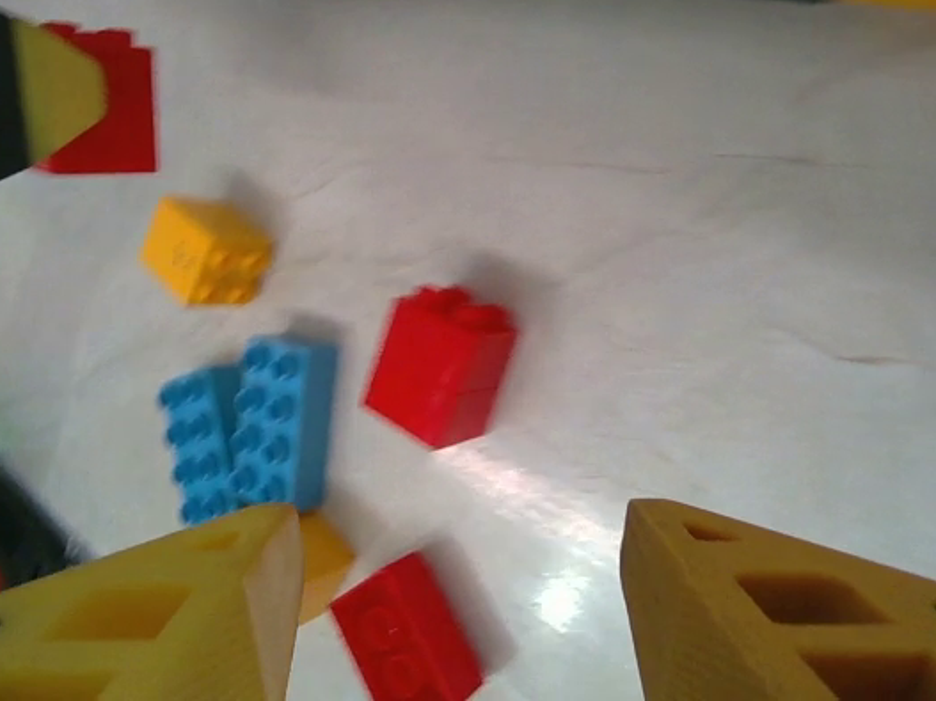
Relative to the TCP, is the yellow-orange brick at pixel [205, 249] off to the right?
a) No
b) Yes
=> a) No
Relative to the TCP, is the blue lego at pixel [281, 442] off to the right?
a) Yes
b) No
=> b) No
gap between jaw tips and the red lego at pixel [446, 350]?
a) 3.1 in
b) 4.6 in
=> b) 4.6 in
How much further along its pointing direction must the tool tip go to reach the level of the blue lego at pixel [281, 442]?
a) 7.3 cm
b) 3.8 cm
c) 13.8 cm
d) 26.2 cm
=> c) 13.8 cm
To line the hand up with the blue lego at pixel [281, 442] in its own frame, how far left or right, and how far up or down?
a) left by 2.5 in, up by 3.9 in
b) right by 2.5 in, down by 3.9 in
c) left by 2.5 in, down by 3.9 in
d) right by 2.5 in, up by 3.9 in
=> c) left by 2.5 in, down by 3.9 in
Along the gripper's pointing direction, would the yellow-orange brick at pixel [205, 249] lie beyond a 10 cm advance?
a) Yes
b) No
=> a) Yes
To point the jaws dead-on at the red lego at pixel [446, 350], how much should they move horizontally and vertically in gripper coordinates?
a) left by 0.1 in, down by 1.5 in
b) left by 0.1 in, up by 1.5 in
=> a) left by 0.1 in, down by 1.5 in
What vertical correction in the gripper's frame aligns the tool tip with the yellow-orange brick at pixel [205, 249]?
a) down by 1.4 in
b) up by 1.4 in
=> a) down by 1.4 in
